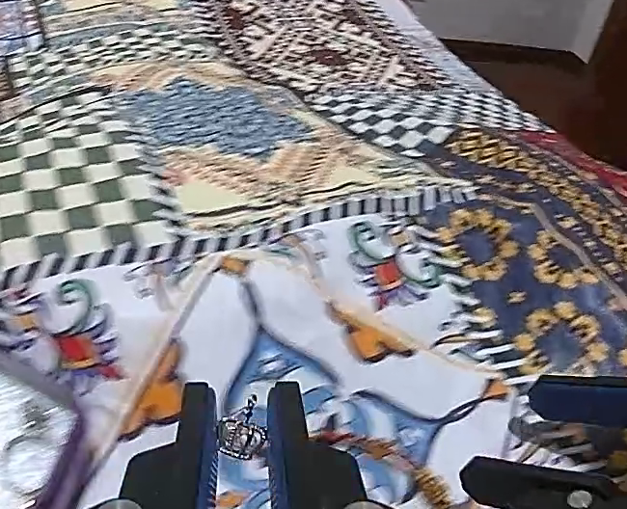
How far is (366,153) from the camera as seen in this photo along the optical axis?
376 mm

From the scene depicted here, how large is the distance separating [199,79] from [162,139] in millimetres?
129

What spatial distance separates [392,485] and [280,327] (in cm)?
7.6

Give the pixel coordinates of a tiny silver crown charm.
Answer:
[241, 435]

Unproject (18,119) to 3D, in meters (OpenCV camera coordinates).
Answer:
(-0.191, -0.090, 0.347)

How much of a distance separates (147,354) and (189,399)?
4.26 inches

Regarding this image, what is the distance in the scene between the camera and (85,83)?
0.380m

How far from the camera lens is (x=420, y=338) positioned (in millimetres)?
254

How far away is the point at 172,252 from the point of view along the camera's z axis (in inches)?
9.37

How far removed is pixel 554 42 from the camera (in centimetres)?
212.0

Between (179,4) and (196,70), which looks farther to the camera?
(179,4)

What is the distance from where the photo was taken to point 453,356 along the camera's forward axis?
0.255 metres

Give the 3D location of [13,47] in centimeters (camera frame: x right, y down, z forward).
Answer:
(-27.1, -19.2, 47.0)

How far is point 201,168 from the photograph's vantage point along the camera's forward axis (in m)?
0.281

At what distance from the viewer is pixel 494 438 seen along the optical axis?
229mm

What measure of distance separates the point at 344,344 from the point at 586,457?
11.1 cm

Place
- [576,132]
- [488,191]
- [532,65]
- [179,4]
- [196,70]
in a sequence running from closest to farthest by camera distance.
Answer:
[488,191], [196,70], [179,4], [576,132], [532,65]

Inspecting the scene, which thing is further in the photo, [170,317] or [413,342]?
[413,342]
